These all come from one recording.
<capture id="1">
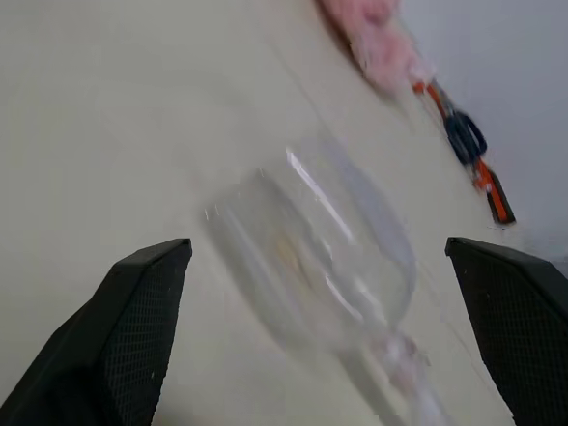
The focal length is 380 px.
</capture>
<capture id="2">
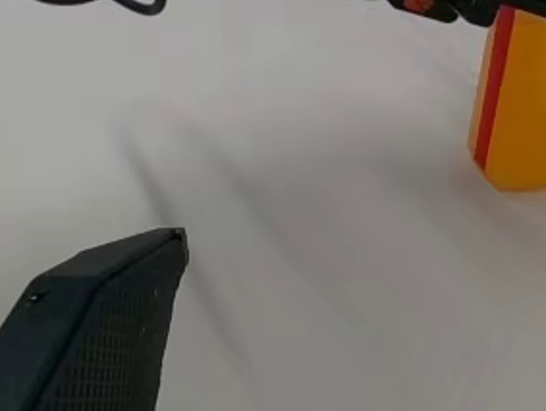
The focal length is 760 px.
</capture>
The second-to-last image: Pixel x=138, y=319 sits 69 millimetres from the camera.
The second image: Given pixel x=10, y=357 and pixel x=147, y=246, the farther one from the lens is pixel x=147, y=246.
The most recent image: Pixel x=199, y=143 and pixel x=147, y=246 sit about 302 millimetres from each other.
